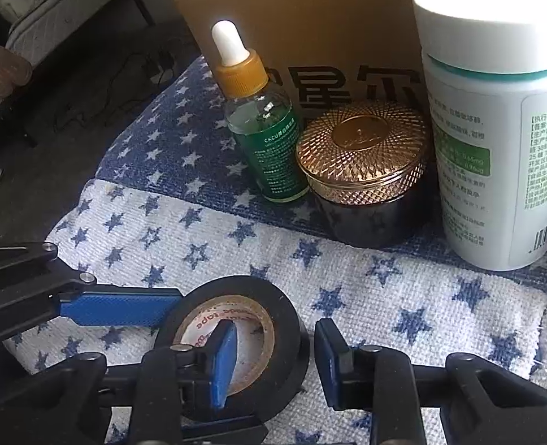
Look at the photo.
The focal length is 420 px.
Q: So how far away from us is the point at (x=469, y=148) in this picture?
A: about 0.131 meters
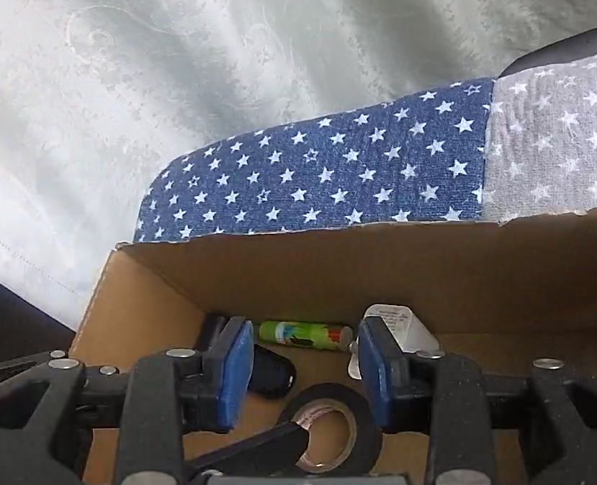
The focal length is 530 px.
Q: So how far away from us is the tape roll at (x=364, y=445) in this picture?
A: about 0.276 meters
